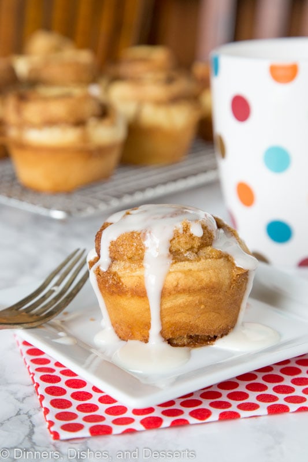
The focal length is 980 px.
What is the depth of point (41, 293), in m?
0.453
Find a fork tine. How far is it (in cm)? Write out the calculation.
Position in the image: (43, 283)
Edge pixels: (7, 309), (79, 249)
Apparent size = sqrt((79 - 7)^2 + (309 - 249)^2) = 94 px
True size: about 4.3 cm
Distance = focal length * true size / apparent size = 980 * 4.3 / 94 = 44.8 cm
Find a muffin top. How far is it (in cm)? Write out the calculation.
Position in the image: (168, 237)
Edge pixels: (96, 233), (245, 246)
Apparent size = sqrt((245 - 96)^2 + (246 - 233)^2) = 150 px
True size: about 6.4 cm
Distance = focal length * true size / apparent size = 980 * 6.4 / 150 = 41.8 cm
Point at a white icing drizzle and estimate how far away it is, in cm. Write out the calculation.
Position in the image: (156, 274)
Edge pixels: (134, 369), (180, 205)
Apparent size = sqrt((180 - 134)^2 + (369 - 205)^2) = 170 px
True size: about 7.2 cm
Distance = focal length * true size / apparent size = 980 * 7.2 / 170 = 41.5 cm
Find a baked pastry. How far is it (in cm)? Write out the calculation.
Position in the image: (170, 275)
Edge pixels: (88, 259), (248, 291)
Apparent size = sqrt((248 - 88)^2 + (291 - 259)^2) = 163 px
True size: about 6.9 cm
Distance = focal length * true size / apparent size = 980 * 6.9 / 163 = 41.5 cm
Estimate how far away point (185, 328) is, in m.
0.413
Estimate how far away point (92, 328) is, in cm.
42.8
